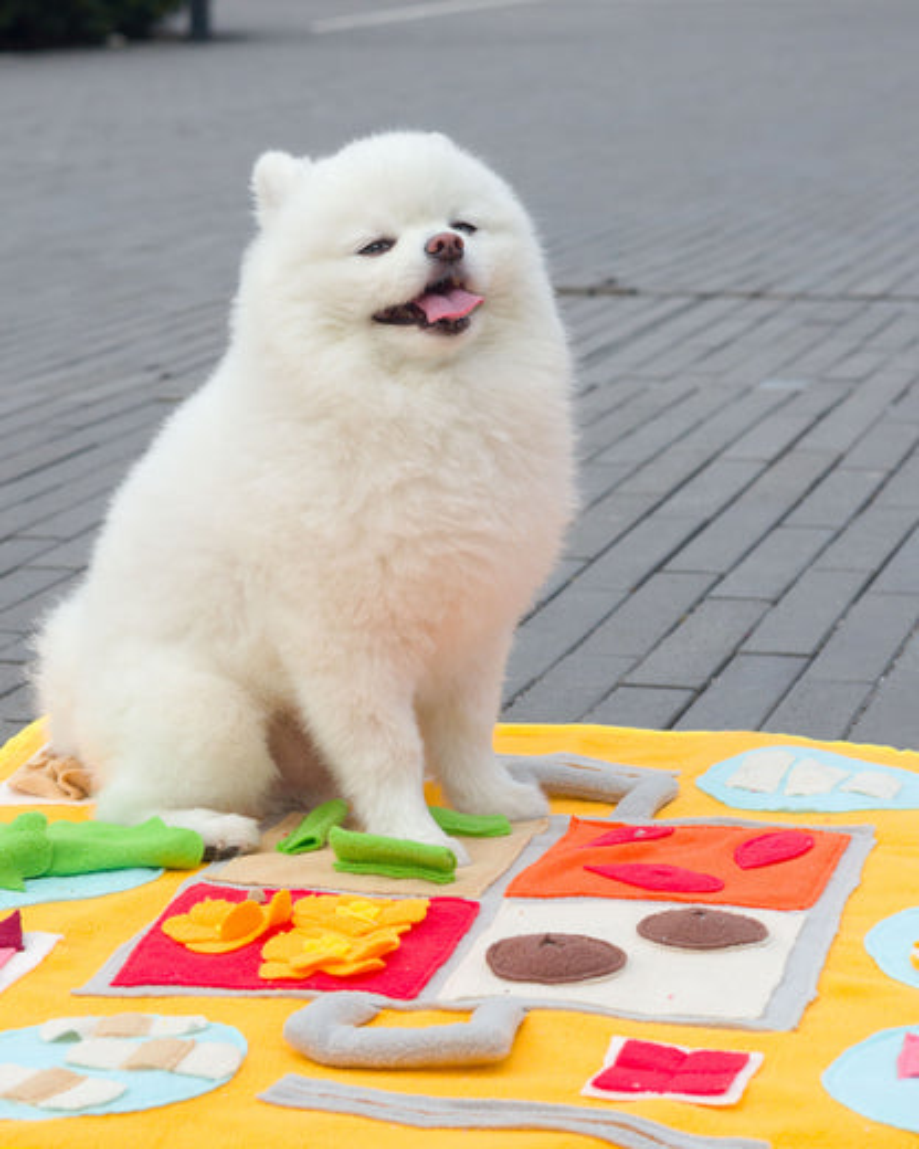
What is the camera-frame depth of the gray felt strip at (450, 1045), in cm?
298.6
